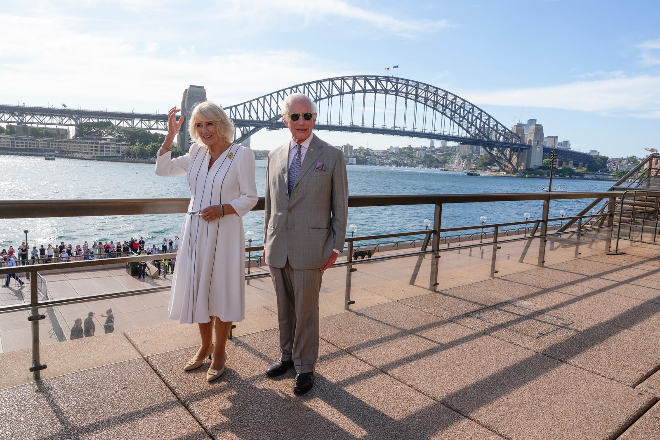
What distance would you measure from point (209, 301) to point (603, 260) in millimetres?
4345

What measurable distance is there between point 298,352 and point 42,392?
0.98m

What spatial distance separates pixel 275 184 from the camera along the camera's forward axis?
2012mm

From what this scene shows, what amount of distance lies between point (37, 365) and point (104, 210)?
67 centimetres

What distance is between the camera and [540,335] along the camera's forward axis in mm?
2654

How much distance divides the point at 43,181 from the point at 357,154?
147ft

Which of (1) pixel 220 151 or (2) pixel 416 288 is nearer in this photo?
(1) pixel 220 151

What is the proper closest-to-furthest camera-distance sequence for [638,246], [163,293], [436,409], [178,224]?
1. [436,409]
2. [163,293]
3. [638,246]
4. [178,224]

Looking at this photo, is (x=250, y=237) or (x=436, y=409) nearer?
(x=436, y=409)

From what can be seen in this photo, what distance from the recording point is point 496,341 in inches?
100

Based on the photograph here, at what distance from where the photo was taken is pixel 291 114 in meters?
1.95

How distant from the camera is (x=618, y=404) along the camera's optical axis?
1.91m

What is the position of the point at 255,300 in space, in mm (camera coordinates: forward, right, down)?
(2672, -416, 451)

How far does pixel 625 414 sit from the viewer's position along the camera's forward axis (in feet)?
6.00

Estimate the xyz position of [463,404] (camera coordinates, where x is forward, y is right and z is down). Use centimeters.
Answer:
(185, 52, 72)

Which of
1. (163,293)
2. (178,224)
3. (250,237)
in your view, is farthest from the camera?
(178,224)

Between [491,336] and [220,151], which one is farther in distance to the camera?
[491,336]

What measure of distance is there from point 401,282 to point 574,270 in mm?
1955

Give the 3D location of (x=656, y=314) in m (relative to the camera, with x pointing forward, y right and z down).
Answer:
(3.11, 2.13, 0.61)

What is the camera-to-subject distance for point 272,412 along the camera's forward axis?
1746 millimetres

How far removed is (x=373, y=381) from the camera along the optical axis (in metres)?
2.02

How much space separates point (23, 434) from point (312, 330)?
1.06 m

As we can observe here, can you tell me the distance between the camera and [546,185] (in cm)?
7875
